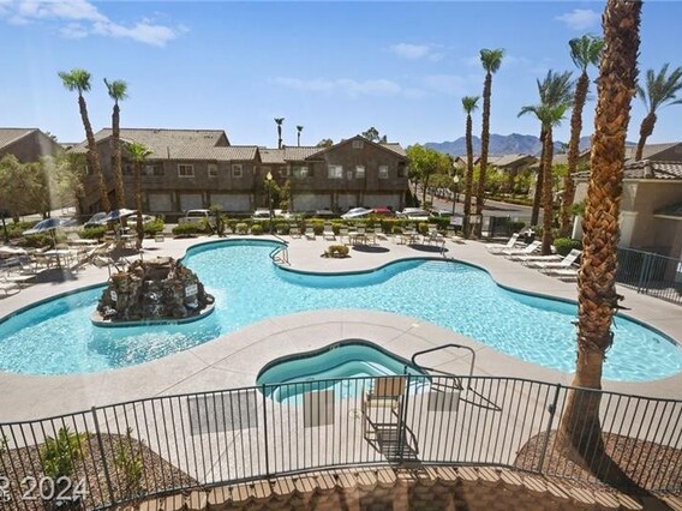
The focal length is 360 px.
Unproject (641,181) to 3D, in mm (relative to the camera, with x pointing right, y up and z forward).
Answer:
(13732, 3386, 16760)

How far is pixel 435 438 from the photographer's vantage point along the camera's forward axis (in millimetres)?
6345

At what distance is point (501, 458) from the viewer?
19.4ft

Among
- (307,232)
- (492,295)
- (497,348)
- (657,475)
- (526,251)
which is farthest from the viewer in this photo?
(307,232)

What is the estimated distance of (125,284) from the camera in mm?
12347

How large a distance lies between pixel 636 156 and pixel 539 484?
116 ft

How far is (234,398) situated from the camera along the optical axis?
23.3ft

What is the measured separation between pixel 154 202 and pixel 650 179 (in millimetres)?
39991

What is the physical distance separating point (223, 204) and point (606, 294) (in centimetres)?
3776

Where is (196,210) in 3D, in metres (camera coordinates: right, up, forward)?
(-14.58, 4.54, 35.19)

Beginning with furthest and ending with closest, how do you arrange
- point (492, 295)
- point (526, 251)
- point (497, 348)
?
1. point (526, 251)
2. point (492, 295)
3. point (497, 348)

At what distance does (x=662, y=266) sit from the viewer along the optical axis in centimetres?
1632

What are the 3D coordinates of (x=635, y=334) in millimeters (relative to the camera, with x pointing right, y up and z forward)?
(9715, -2594, 12094)

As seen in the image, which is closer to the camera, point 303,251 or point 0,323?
point 0,323

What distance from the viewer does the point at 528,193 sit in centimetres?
6341

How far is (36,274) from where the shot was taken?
633 inches

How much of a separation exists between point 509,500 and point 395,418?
205 centimetres

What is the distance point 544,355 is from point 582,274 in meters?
5.87

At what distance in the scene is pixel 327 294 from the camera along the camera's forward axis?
15.8 m

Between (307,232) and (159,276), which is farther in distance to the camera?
(307,232)

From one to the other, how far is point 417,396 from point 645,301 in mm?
12063

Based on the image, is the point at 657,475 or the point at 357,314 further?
the point at 357,314

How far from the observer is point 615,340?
39.1ft
